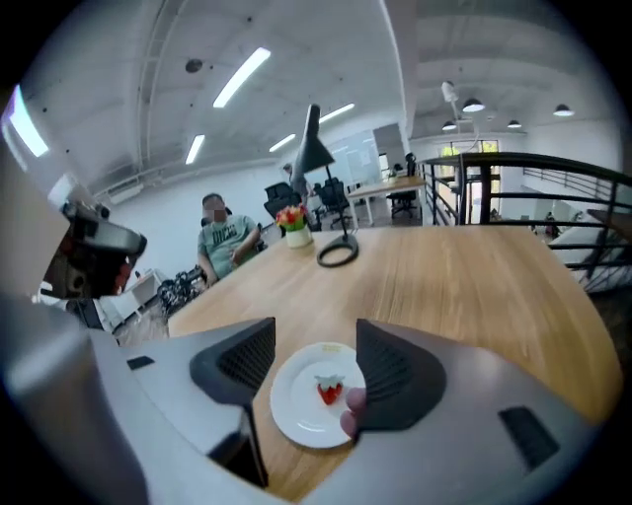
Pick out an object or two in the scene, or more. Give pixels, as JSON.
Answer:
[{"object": "white plate", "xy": [297, 414]}, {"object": "strawberry", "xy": [330, 392]}]

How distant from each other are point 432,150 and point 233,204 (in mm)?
7682

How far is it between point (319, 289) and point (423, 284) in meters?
0.24

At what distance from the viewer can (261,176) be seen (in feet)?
18.52

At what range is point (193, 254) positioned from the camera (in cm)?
386.0

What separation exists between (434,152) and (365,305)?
6.93 metres

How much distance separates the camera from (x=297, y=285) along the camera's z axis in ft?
1.38

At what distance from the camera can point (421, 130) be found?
152.31 inches

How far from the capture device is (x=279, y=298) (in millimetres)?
391

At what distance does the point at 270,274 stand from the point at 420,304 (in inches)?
18.61

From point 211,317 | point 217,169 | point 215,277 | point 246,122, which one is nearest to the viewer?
point 211,317

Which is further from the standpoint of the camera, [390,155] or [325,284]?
[390,155]

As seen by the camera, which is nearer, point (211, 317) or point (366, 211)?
point (211, 317)

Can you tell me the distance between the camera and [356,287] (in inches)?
13.39

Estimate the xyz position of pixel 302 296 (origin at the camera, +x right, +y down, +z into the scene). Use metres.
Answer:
(-0.037, 0.122, 0.372)

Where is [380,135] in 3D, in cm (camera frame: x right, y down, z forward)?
(206.2, -367.5, 390.6)

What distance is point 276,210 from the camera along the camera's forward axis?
1.77 m

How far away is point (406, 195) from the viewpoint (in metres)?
2.52
